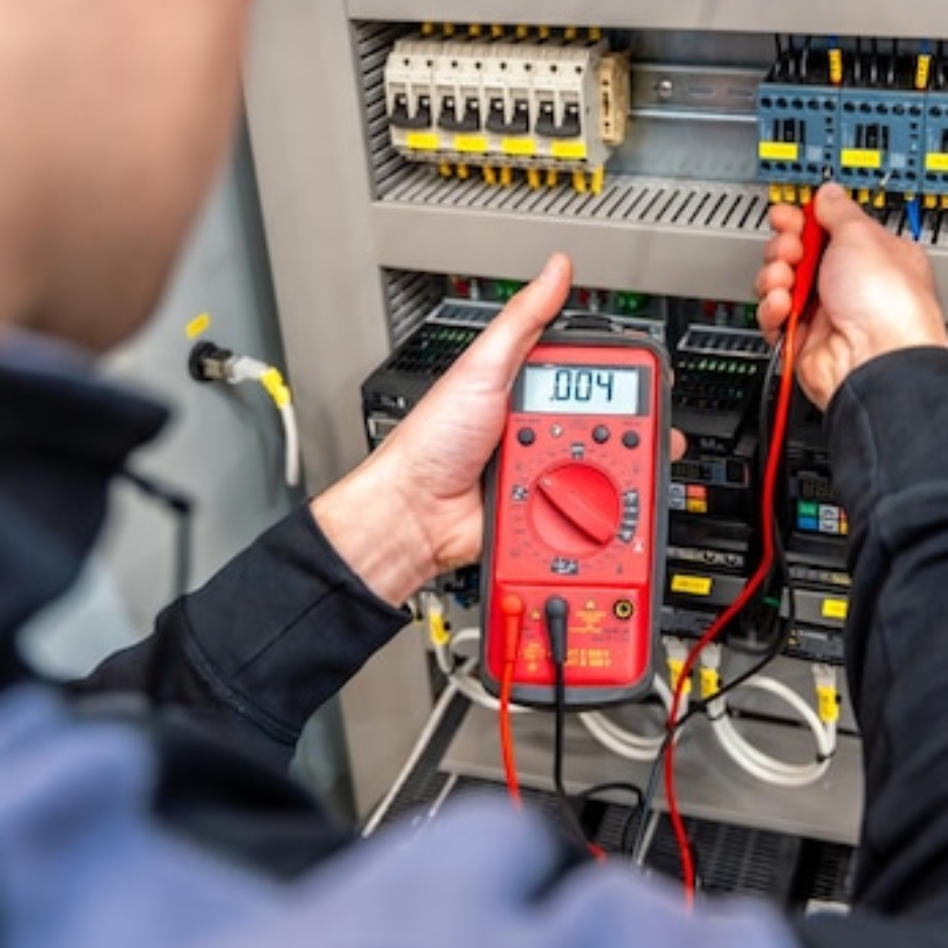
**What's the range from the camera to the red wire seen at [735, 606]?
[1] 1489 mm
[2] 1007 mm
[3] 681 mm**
2

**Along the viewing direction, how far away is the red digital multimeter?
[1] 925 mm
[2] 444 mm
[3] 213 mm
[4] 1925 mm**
1

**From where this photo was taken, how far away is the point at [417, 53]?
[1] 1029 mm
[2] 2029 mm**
1

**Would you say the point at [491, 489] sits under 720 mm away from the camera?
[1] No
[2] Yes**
1

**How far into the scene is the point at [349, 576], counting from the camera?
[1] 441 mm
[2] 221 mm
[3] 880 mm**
3

